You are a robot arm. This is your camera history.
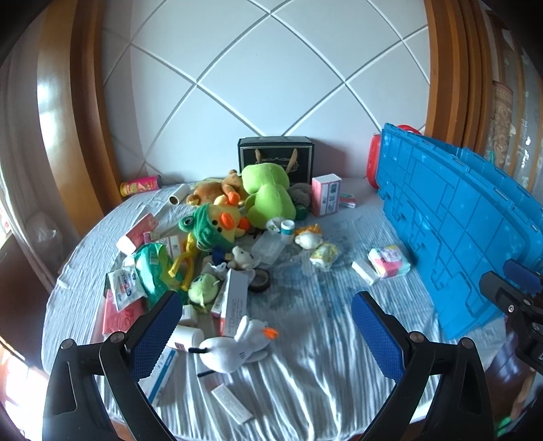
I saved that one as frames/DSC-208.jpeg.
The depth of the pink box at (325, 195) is 60 cm.
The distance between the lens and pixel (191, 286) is 38 cm.
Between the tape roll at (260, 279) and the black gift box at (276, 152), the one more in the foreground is the tape roll.
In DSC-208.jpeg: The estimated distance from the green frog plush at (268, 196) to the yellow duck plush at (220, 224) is 15 cm.
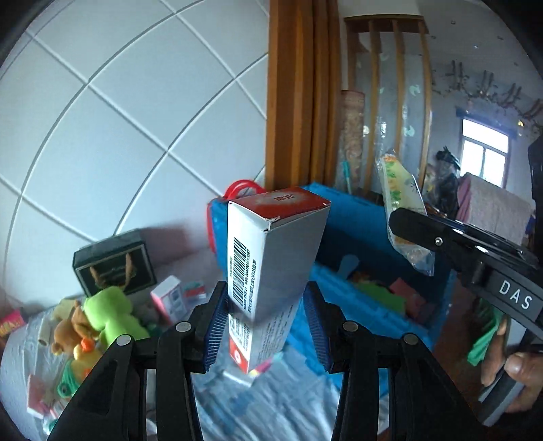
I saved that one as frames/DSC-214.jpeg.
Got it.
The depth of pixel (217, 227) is 54 cm.
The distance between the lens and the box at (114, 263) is 53 cm.
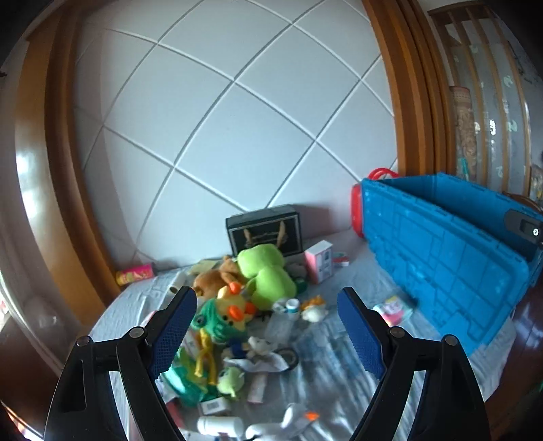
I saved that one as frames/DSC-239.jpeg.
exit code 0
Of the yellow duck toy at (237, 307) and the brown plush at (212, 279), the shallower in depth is the yellow duck toy.
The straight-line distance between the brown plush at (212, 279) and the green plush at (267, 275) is 18 cm.
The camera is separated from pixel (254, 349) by 42 cm.
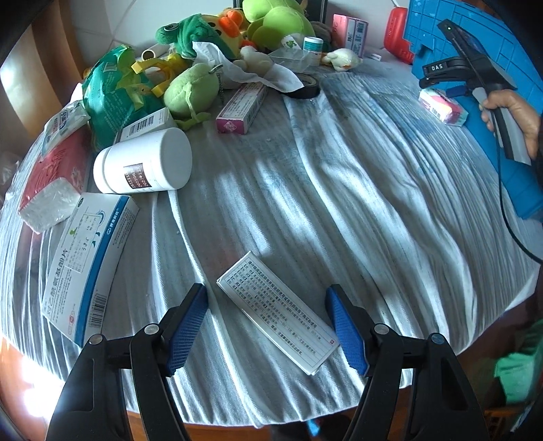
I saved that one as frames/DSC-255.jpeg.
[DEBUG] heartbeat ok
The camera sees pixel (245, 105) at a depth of 18 cm.
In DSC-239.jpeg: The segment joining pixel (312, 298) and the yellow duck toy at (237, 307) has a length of 24 cm.
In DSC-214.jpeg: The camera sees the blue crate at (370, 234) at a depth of 60 cm.
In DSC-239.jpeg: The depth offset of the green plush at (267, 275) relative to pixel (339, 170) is -32 cm.
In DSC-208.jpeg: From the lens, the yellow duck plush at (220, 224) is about 47 cm away.
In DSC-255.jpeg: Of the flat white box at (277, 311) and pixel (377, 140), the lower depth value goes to the flat white box at (277, 311).
